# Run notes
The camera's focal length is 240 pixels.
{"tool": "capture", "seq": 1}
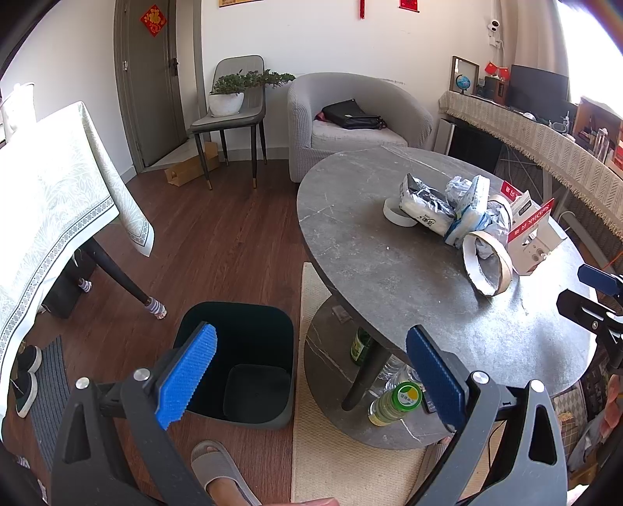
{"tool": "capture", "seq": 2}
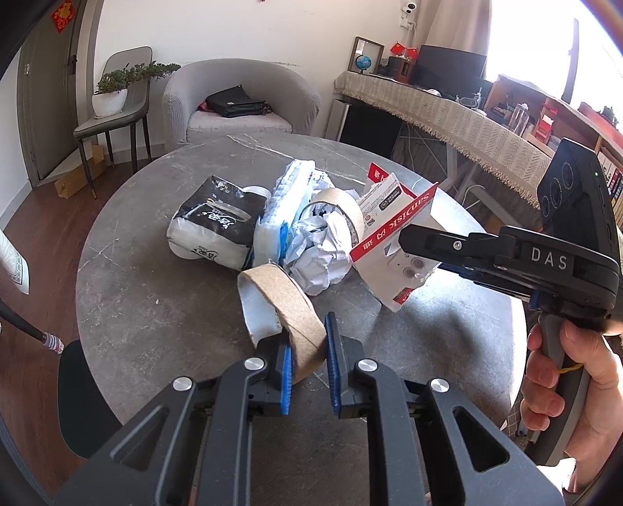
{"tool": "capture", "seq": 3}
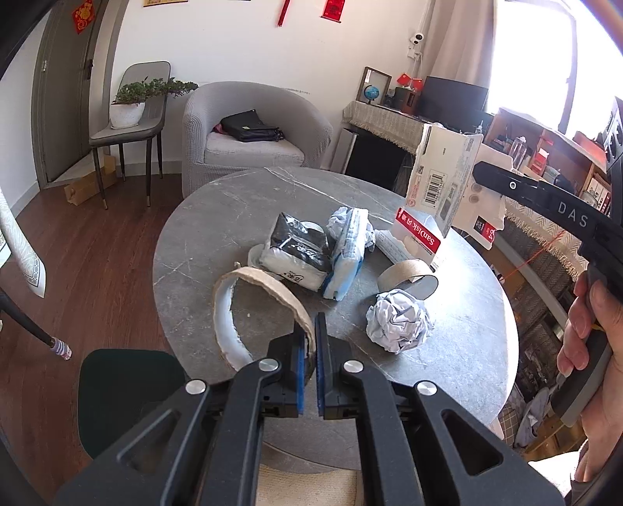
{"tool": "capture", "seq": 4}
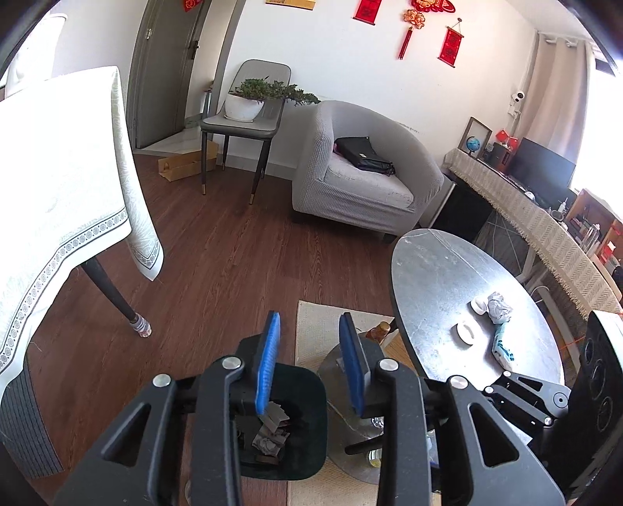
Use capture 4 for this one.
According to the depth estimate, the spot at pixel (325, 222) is 137.1cm from the camera.
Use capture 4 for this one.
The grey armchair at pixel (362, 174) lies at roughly 108.9cm from the camera.
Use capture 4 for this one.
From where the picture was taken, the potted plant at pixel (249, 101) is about 101.5cm away.
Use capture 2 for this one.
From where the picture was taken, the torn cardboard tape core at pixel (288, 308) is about 9.4cm away.
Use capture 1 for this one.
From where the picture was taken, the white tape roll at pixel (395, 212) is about 22.0cm away.
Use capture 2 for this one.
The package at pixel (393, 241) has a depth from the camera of 14.3cm.
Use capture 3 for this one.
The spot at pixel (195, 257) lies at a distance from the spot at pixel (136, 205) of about 125.2cm.
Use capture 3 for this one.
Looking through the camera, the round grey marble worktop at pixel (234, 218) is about 26.3cm away.
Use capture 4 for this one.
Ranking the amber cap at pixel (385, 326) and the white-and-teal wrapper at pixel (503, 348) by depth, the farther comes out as the amber cap.
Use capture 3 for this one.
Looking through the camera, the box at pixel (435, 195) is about 16.8cm away.
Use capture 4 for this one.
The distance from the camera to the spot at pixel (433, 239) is 42.9cm.
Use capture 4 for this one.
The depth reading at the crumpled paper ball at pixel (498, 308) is 27.7cm.
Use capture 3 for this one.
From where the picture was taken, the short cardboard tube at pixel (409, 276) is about 19.0cm away.
